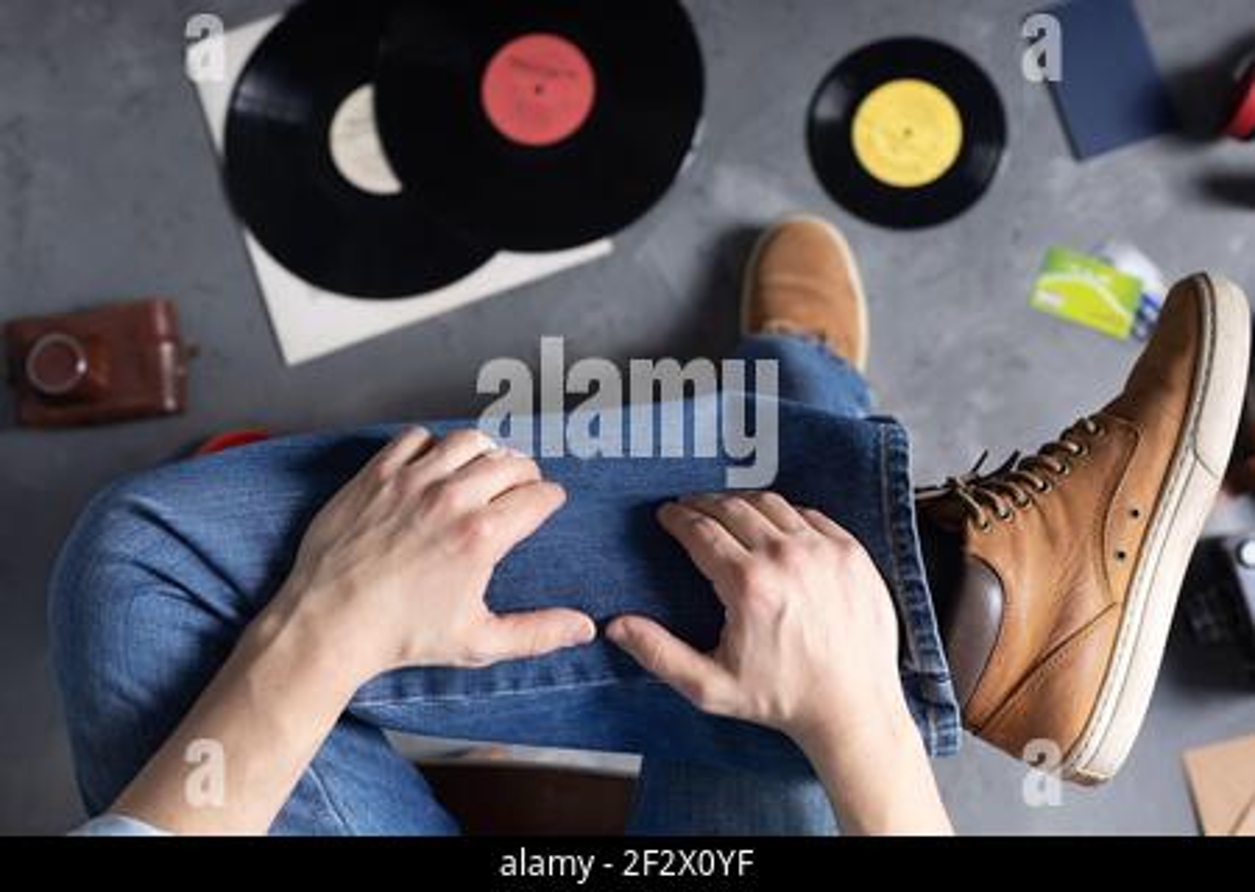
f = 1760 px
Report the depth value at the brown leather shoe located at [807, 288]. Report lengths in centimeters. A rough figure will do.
144
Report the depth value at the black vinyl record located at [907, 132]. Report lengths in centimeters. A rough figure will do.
147
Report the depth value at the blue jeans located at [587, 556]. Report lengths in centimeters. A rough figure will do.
107
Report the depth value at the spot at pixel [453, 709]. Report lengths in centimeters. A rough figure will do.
108
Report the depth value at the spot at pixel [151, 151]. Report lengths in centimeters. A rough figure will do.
153
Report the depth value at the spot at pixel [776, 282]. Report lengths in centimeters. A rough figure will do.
146
